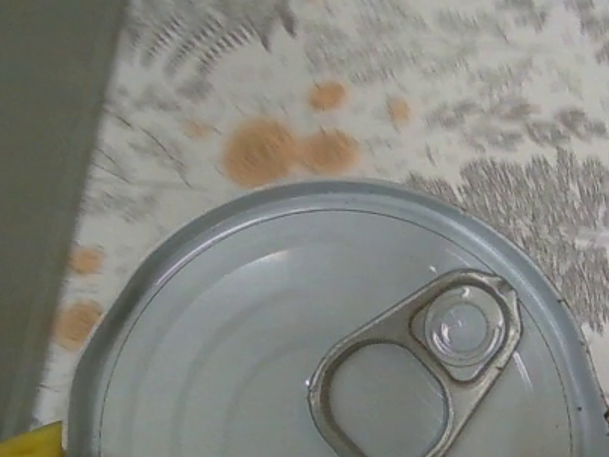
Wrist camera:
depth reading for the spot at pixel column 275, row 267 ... 0.09 m
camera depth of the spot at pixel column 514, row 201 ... 0.33 m
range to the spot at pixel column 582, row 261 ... 0.32 m
